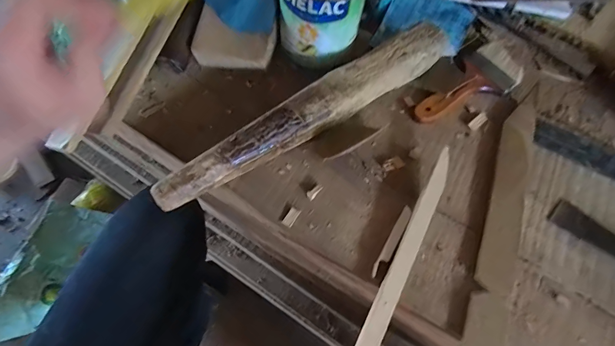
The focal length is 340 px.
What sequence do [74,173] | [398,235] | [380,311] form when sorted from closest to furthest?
[380,311] < [398,235] < [74,173]

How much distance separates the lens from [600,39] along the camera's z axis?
428 mm

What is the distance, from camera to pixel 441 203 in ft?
1.22

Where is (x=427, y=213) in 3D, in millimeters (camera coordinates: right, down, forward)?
(122, 41, 346)

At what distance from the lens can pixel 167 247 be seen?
41.4cm

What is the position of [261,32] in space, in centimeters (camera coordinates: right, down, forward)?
(-5.5, -16.7, 40.3)

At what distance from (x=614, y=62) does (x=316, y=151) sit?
0.39 meters

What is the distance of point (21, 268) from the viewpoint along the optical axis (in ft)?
2.66

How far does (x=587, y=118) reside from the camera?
447mm

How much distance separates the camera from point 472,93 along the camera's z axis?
1.415 ft

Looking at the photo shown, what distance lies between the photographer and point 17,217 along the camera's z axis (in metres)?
1.00

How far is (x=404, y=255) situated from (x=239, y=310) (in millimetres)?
667

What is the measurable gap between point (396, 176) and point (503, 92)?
194mm

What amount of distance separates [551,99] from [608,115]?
0.08 m

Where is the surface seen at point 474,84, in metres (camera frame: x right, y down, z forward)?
(0.212, -0.113, 0.430)

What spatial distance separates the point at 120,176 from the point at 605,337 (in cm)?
89.4

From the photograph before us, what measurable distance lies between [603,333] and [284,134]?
1.183 feet

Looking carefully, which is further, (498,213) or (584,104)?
(584,104)

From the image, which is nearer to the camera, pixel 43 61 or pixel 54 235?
pixel 43 61

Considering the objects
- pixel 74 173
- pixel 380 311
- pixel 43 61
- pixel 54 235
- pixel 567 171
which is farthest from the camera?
pixel 74 173

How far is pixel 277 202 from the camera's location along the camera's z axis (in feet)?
1.19

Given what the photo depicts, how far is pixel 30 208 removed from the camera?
3.315 feet
